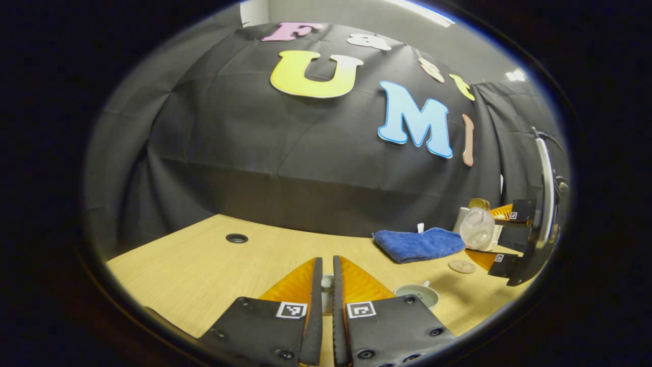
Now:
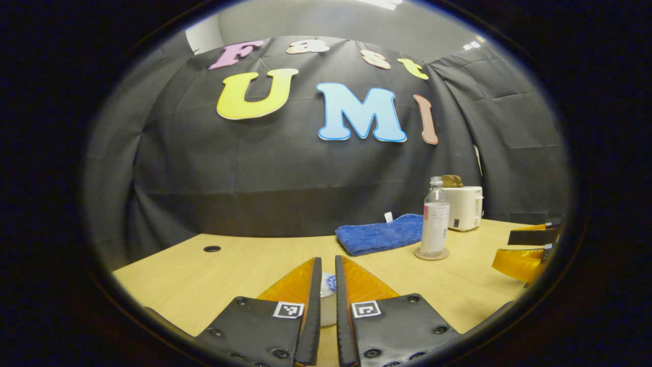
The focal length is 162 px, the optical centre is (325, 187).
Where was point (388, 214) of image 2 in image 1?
[421, 225]
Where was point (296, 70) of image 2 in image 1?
[361, 61]
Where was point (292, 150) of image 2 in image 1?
[349, 141]
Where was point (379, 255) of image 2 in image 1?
[419, 264]
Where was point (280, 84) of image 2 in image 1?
[344, 71]
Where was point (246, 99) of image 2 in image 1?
[307, 76]
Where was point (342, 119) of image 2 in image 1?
[401, 122]
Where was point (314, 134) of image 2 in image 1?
[372, 131]
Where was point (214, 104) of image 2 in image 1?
[268, 73]
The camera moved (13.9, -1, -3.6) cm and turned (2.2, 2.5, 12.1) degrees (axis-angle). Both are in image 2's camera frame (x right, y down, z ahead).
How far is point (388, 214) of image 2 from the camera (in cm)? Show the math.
In image 1: (421, 225)
Lens distortion: too large to triangulate
Depth by eye ≈ 61.8 cm
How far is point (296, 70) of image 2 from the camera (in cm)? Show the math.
In image 1: (361, 61)
Lens distortion: too large to triangulate
Depth by eye ≈ 57.7 cm
